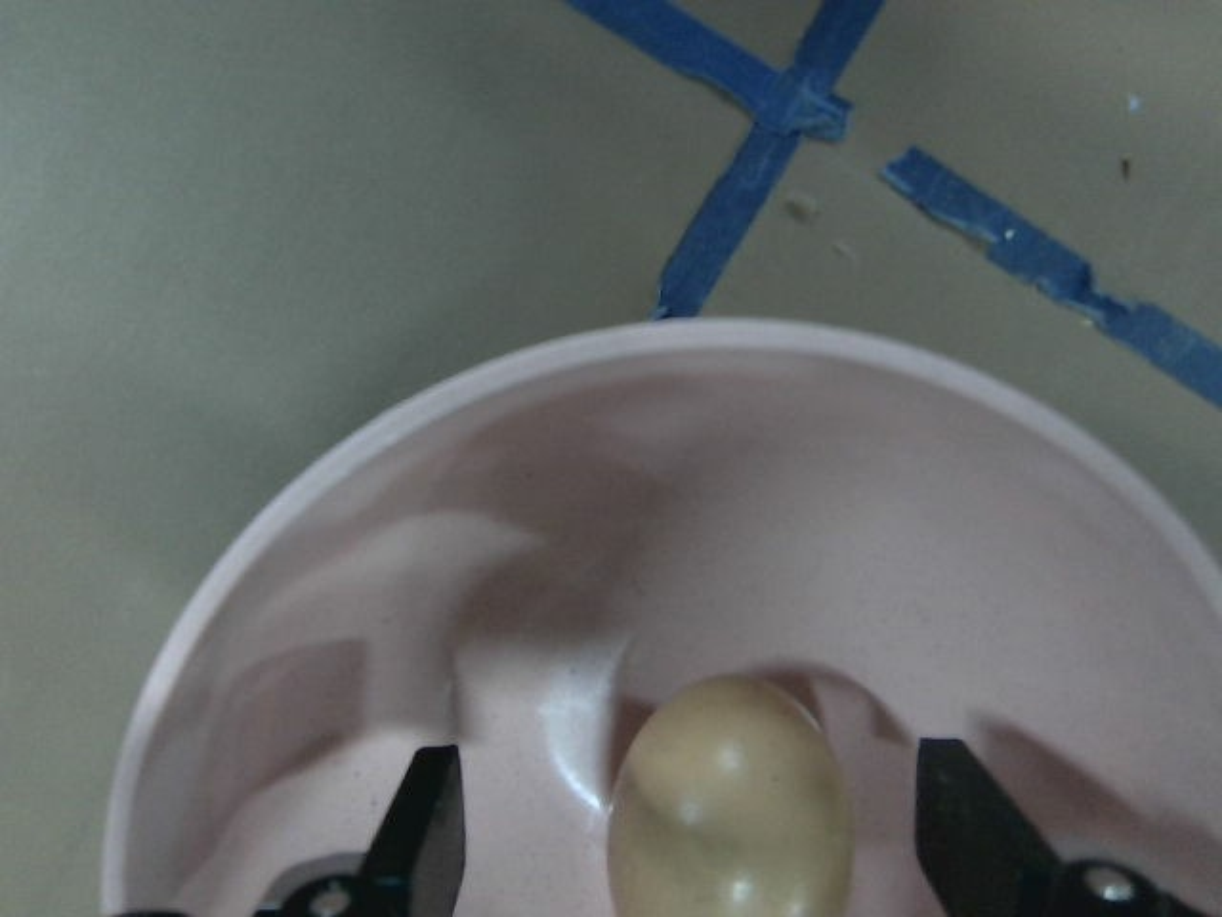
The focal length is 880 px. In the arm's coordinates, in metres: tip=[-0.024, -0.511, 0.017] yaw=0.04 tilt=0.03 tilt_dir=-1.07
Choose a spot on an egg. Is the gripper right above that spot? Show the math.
Egg: at (732, 820)
Where the gripper would land: (684, 778)
Gap right in the picture ≈ 0.006 m
Gap up in the picture ≈ 0.002 m
Picture right, in the arm's axes = (cos(yaw), sin(yaw)) = (cos(0.04), sin(0.04)) = (0.999, 0.040)
Picture up, in the arm's axes = (-sin(yaw), cos(yaw)) = (-0.040, 0.999)
Move = gap right * picture right + gap up * picture up = 0.006 * (0.999, 0.040) + 0.002 * (-0.040, 0.999) = (0.006, 0.002) m
Goal = tip + move = (-0.024, -0.511) + (0.006, 0.002) = (-0.018, -0.509) m
Distance to move = sqrt(0.006^2 + 0.002^2) = 0.006 m
Lined up (within 0.02 m)? 0.006 < 0.02, so yes
